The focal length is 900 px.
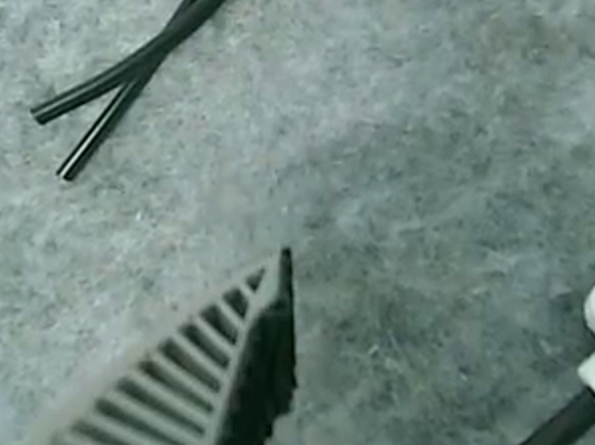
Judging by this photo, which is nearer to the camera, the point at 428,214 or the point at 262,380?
the point at 262,380

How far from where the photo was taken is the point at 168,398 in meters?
0.10

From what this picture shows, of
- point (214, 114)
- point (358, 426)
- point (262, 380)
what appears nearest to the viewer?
point (262, 380)

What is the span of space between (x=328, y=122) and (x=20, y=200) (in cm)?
6.8

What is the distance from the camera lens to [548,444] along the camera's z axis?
160 mm

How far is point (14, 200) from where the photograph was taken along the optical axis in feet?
0.65

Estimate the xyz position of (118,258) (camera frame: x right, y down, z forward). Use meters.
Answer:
(-0.036, 0.007, 0.190)

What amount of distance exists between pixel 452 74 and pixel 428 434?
0.233ft

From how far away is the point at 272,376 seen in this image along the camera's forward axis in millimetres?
112

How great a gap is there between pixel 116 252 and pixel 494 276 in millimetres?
77

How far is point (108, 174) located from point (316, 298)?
0.05m

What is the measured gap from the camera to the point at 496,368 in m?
0.17

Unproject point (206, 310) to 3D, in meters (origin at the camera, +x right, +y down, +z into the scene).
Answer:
(-0.011, 0.010, 0.111)

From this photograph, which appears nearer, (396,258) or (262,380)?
(262,380)

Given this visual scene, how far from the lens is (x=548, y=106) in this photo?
17.7 centimetres

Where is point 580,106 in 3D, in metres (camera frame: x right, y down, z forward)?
(0.057, -0.023, 0.176)

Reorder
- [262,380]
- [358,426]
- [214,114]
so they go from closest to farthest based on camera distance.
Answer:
[262,380]
[358,426]
[214,114]

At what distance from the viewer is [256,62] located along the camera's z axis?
194 mm

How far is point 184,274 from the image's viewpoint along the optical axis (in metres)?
0.19

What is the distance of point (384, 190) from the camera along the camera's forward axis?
18.1cm

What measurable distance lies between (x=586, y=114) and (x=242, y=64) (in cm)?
7.4

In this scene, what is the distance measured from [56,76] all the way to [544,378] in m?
0.12
